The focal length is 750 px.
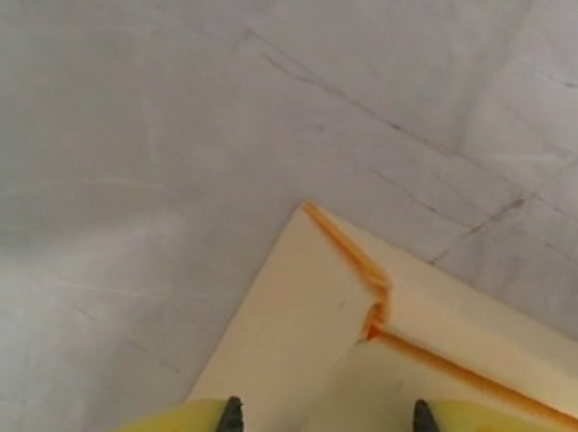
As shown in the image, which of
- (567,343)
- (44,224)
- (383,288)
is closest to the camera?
(383,288)

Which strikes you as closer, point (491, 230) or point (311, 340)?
point (311, 340)

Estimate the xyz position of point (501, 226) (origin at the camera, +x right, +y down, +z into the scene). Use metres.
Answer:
(0.039, 0.002, 0.135)

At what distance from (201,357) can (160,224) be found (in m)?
0.025

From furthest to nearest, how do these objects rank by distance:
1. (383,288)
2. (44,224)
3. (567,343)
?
(567,343)
(44,224)
(383,288)

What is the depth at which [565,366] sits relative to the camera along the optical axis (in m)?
0.115

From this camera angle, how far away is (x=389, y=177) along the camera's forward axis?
12.8 cm

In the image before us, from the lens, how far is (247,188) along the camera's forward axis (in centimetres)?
12.3

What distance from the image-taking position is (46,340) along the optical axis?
12.4 cm

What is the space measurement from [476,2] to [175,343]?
0.077 metres

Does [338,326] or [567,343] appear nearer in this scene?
[338,326]

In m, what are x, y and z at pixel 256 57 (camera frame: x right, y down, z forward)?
(-0.005, -0.025, 0.117)

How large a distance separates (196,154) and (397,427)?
0.052m

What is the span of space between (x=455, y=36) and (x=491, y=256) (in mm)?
41

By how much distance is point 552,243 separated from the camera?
0.139m

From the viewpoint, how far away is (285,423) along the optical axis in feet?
0.317

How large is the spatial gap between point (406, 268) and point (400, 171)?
0.062ft

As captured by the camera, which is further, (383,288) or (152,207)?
(152,207)

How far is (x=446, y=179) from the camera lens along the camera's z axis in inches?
5.12

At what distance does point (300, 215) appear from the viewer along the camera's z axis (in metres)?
0.124

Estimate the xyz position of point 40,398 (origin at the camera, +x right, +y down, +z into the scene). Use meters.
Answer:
(-0.041, 0.030, 0.127)

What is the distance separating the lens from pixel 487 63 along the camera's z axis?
0.410ft

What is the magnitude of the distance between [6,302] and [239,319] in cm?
3.7
